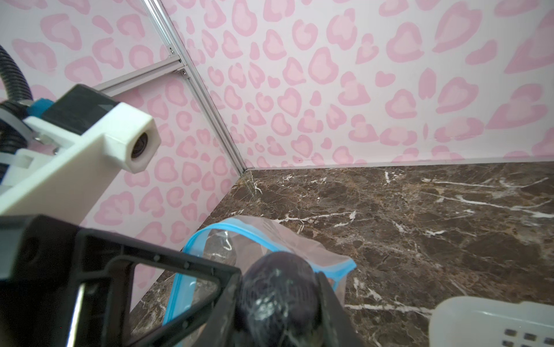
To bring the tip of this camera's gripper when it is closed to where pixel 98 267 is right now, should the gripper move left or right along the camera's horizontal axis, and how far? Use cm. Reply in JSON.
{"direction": "left", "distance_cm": 7.7}

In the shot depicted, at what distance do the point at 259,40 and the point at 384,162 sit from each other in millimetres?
434

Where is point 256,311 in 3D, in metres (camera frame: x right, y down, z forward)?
(-0.006, 0.043, 0.066)

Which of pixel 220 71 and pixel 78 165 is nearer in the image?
pixel 78 165

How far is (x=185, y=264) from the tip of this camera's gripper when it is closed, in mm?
50

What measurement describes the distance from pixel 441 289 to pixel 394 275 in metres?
0.06

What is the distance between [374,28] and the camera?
374 mm

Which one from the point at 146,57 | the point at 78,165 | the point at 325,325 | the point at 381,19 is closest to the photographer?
the point at 325,325

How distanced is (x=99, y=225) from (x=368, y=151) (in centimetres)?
68.8

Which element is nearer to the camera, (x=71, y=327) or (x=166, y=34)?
(x=71, y=327)

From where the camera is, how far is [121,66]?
0.49 metres

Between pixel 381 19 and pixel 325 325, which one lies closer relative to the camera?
pixel 325 325

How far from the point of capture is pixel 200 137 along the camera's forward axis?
670 mm

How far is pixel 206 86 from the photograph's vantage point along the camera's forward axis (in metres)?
0.65

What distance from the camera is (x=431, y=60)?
1.186 ft

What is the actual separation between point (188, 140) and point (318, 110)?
1.377 feet

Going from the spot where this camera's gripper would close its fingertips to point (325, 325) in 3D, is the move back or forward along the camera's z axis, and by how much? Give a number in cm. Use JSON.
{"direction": "back", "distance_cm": 3.3}

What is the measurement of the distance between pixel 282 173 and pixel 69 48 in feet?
1.88

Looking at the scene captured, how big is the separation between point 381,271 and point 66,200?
14.55 inches

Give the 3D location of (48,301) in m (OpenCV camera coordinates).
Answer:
(-0.086, 0.045, 0.074)

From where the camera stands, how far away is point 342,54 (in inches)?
16.62

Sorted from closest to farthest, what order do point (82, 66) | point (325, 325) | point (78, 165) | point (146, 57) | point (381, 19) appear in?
point (325, 325), point (78, 165), point (381, 19), point (82, 66), point (146, 57)

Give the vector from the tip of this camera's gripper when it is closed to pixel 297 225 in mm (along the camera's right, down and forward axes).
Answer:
(51, 60, 353)

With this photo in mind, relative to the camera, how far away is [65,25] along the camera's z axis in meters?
0.41

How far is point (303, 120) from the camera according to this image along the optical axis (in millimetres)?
558

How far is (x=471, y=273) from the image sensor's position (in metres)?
0.26

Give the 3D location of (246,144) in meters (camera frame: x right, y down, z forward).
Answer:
(-0.106, -0.100, 0.723)
